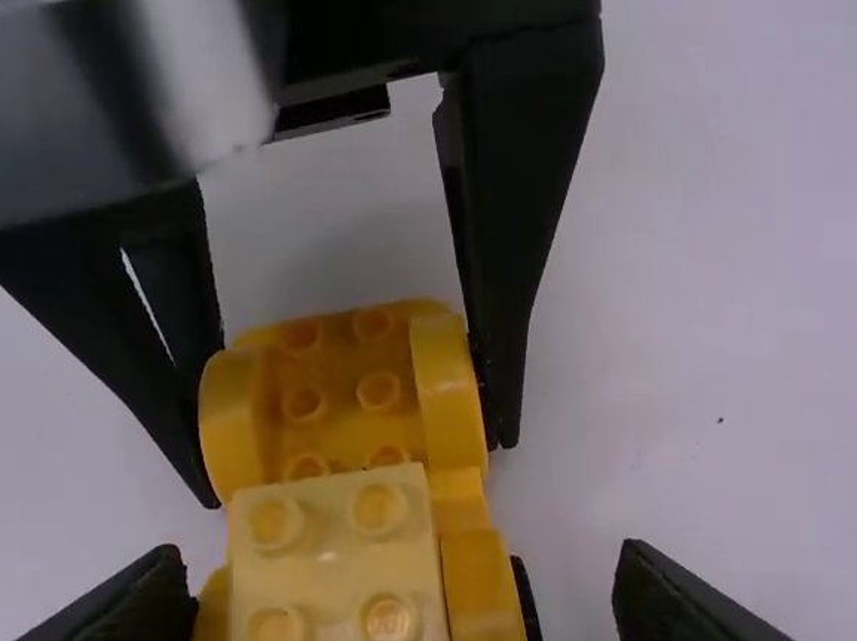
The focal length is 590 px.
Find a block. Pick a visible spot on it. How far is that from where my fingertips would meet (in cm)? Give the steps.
Where the fingertips would meet: pixel (402, 576), depth ≈ 9.5 cm
Block: pixel (339, 629), depth ≈ 8.4 cm
Ahead = object depth - fingertip depth = 8.4 - 9.5 = -1.1 cm
Right of the fingertips ≈ -0.9 cm
Down from the fingertips ≈ 0.4 cm
Straight-line distance = sqrt(ahead^2 + right^2 + down^2) = sqrt((-1.1)^2 + (-0.9)^2 + 0.4^2) = 1.5 cm
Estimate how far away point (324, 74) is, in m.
0.080
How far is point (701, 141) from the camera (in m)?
0.181
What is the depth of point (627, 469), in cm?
13.3
